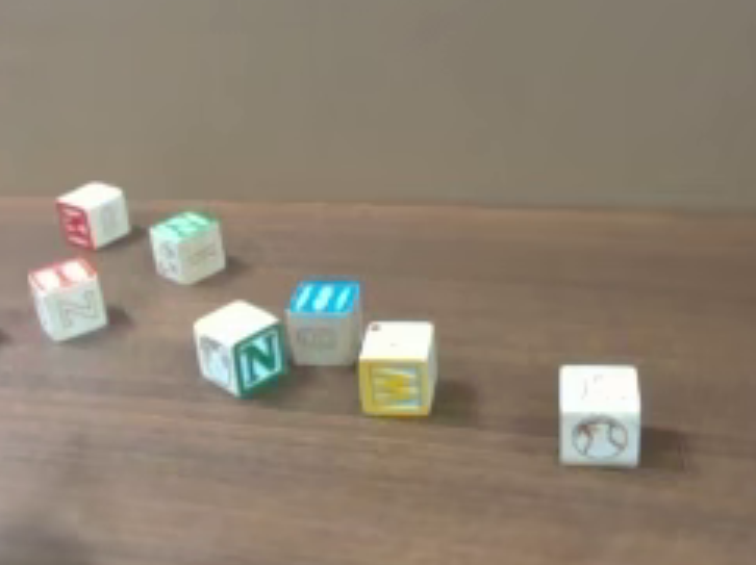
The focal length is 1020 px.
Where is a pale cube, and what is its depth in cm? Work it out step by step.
Location: (598, 388)
Edge pixels: (599, 366), (599, 463)
Size in pixels = 463 - 366 = 97 px
Actual size ≈ 3.8 cm
Depth = focal length · actual size / size in pixels = 1020 · 3.8 / 97 = 40.0 cm
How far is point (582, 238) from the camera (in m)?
0.590
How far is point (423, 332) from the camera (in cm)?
44.6
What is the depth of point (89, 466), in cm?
42.9
